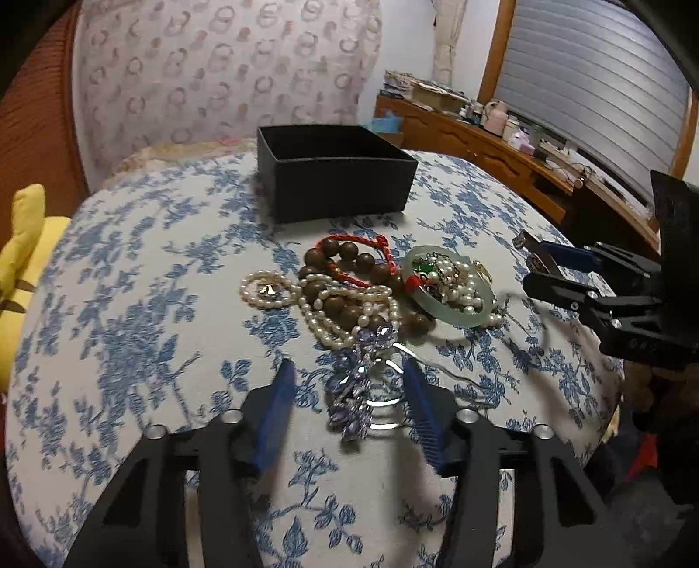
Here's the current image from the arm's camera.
Q1. What distance is there between the purple crystal hair comb @ x=358, y=385 and the wooden sideboard @ x=503, y=144 (mm)?
A1. 1582 mm

Q2. Report the depth value at the blue-flowered cloth @ x=131, y=306. Measure in mm.
A2. 139 mm

Q3. How far from the camera would you say point x=458, y=177 is (mm)?
A3. 377 mm

Q4. In three-dimensional space, how far apart are point x=166, y=180 and the blue-flowered cloth @ x=131, y=306 (mm)?
A4. 211 mm

Q5. What distance is the wooden sideboard @ x=503, y=144 from the camera at (mm)?
A5. 1128 mm

Q6. I'd like the distance from the camera to point x=237, y=441. Measure in mm.
A6. 66 mm

Q7. Please tell me the depth of the purple crystal hair comb @ x=358, y=385 as seen from the camera. Measure in mm.
A7. 121 mm

